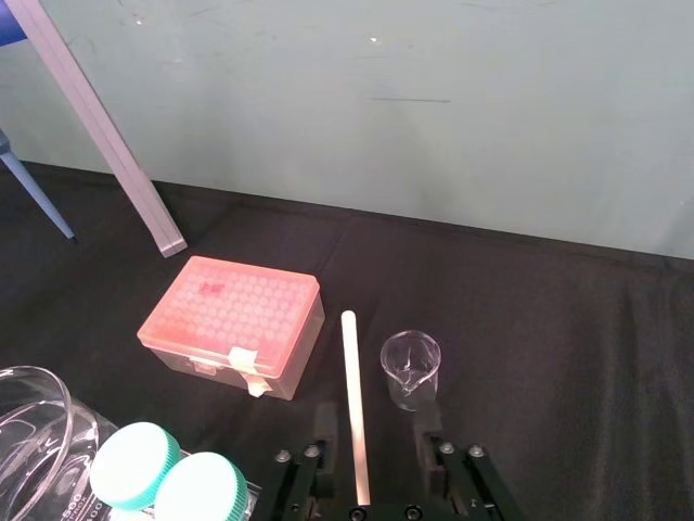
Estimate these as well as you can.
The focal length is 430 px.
> Tell me how far into the scene pixel 239,357 sits, measured from the camera.
29 centimetres
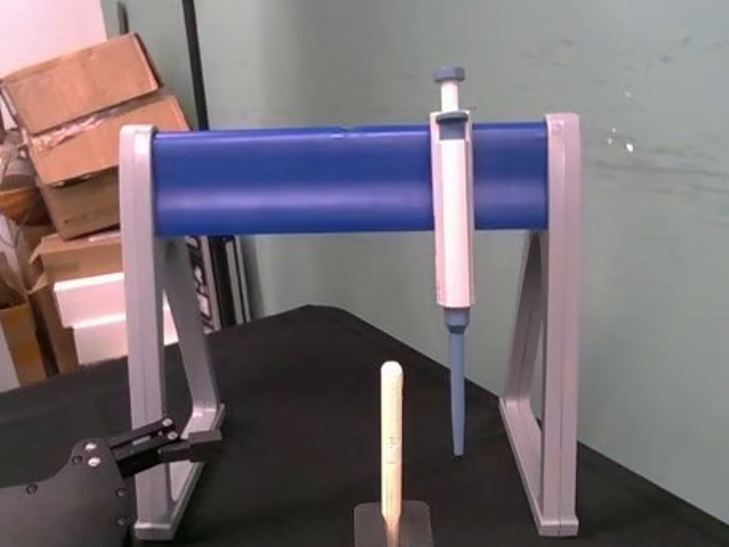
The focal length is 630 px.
> Tell me how far into the scene pixel 562,31 sits, measured from the camera.
77 centimetres
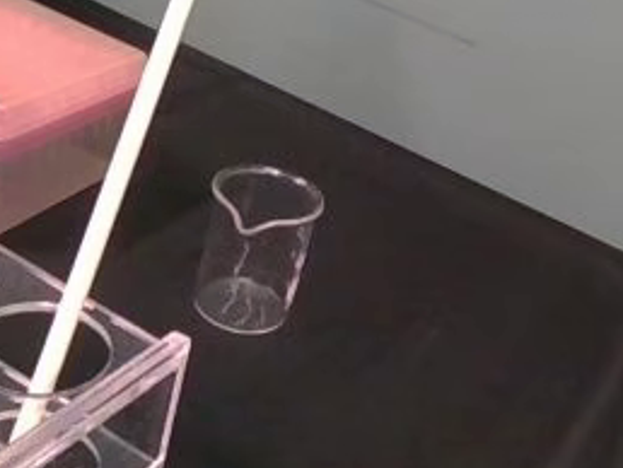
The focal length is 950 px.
> Tell me how far into the scene pixel 406,302 sits, measured from the camera.
39 centimetres
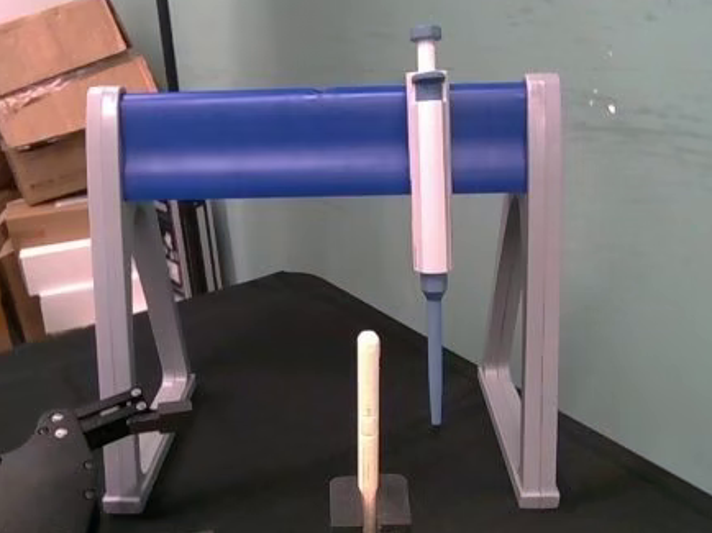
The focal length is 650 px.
> Tell me how far into the scene pixel 20,205 sits, measured from the camera.
166 centimetres
